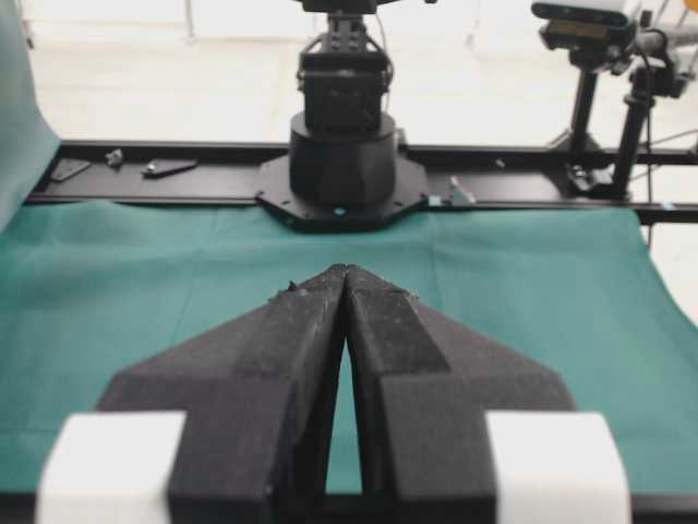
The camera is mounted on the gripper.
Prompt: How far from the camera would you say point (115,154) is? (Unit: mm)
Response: 808 millimetres

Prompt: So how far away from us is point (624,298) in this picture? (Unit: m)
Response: 0.611 metres

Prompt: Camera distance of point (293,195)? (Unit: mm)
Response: 713 millimetres

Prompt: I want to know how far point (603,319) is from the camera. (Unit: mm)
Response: 587 millimetres

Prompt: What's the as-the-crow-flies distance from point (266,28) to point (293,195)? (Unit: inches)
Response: 106.7 inches

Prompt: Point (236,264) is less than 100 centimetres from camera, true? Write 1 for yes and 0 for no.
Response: 1

